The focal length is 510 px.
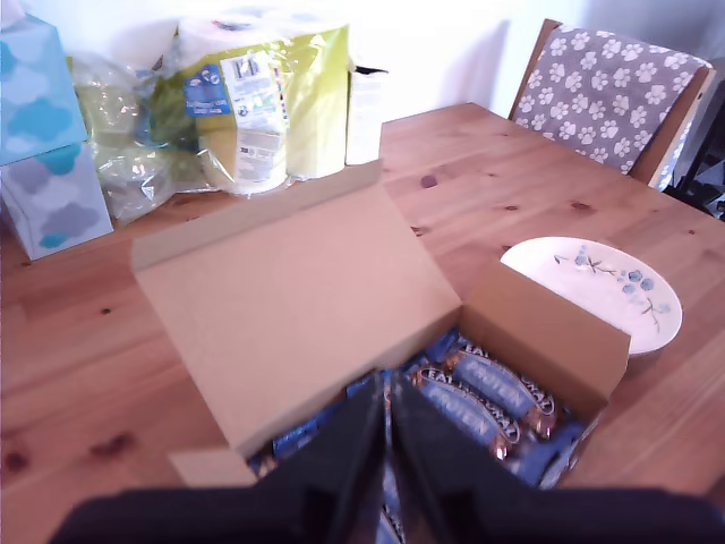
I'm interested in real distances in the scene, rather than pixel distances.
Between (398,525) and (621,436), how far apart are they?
231mm

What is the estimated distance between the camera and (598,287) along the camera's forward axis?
1.779 feet

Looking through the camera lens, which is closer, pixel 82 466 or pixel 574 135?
pixel 82 466

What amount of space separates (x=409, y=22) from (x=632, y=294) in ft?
1.787

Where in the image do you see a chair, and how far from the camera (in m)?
[612, 96], 0.857 m

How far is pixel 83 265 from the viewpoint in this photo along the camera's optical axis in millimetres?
513

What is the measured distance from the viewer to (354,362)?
1.158 ft

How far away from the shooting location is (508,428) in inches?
13.30

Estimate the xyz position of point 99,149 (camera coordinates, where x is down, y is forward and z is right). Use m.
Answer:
(-0.140, 0.557, -0.293)

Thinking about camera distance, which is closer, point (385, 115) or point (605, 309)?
point (605, 309)

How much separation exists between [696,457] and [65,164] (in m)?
0.605

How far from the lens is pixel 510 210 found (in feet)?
2.144

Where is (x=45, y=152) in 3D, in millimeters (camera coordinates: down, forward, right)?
(-115, 470, -296)

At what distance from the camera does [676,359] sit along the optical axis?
48.0 centimetres

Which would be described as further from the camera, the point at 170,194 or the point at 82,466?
the point at 170,194

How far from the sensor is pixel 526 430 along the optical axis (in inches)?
13.38

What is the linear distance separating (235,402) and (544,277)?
1.190 feet

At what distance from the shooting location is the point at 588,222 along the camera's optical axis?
2.119 ft
